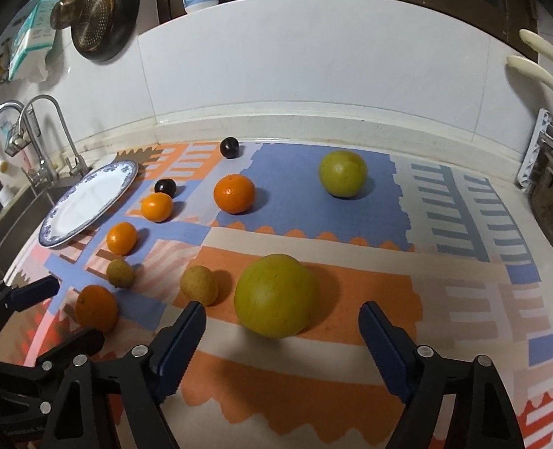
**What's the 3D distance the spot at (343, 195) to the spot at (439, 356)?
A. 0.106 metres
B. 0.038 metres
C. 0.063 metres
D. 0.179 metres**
D

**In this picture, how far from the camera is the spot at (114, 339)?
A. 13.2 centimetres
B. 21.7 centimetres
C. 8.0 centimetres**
A

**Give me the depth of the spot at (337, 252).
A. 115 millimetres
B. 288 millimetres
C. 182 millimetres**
C

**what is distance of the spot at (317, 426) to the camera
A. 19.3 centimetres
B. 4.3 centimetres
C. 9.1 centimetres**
C

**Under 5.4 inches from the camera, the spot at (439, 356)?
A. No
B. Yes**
B

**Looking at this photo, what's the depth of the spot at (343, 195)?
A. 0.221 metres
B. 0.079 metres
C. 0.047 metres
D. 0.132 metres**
A

